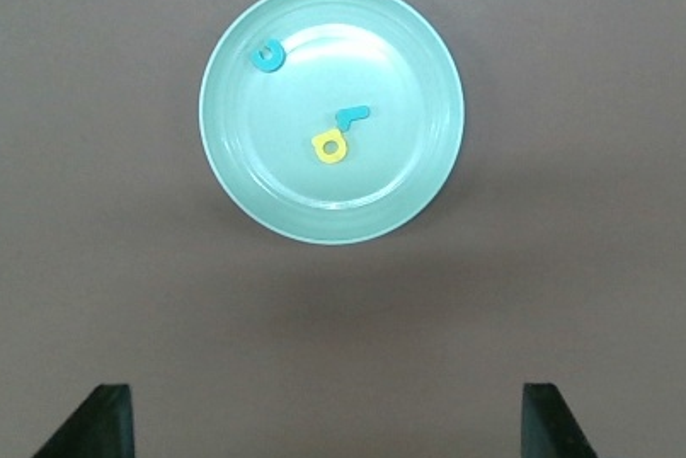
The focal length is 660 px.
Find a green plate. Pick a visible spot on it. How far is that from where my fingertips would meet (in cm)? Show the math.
Where the fingertips would meet: at (329, 398), depth ≈ 16.4 cm
Green plate: at (399, 176), depth ≈ 51.5 cm
Ahead = object depth − fingertip depth = 51.5 − 16.4 = 35.1 cm
Right of the fingertips ≈ 3.2 cm
Down from the fingertips ≈ -4.1 cm
Straight-line distance = √(ahead² + right² + down²) = √(35.1² + 3.2² + (-4.1)²) = 35.5 cm
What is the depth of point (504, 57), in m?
0.511
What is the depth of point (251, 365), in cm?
54.3
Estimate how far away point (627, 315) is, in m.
0.535
